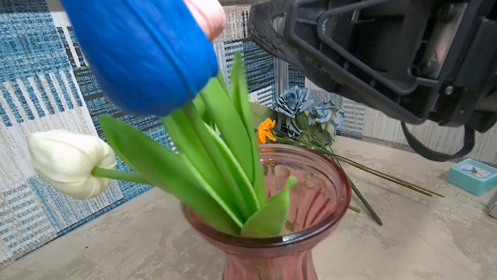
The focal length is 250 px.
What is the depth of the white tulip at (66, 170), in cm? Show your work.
Real span ~ 3.0 cm
Edge pixels: (61, 192), (76, 133)
Span in the image = sqrt((76 - 61)**2 + (192 - 133)**2) = 61 px
Distance = focal length * real span / span in the image = 250 * 3.0 / 61 = 12.3 cm
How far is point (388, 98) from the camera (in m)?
0.125
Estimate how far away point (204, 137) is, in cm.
9.8
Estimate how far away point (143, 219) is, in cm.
48.2
